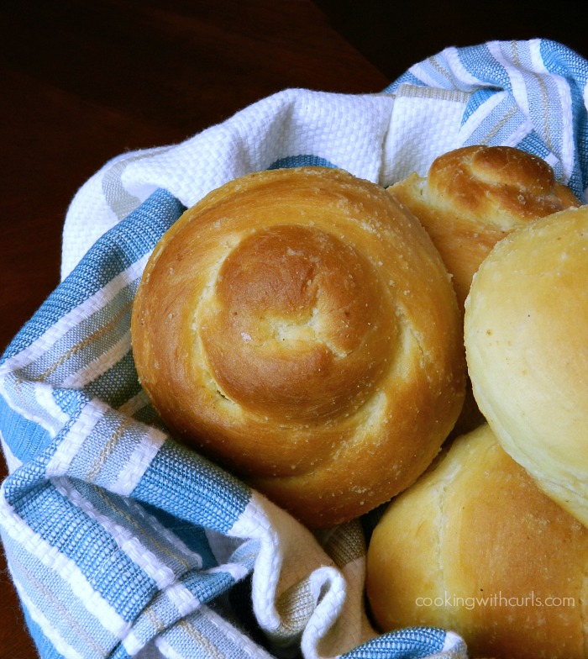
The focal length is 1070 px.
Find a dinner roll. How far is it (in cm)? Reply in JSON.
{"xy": [302, 339], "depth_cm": 27.9}
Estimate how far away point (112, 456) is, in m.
0.272
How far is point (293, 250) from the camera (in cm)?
27.9
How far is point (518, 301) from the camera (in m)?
0.271
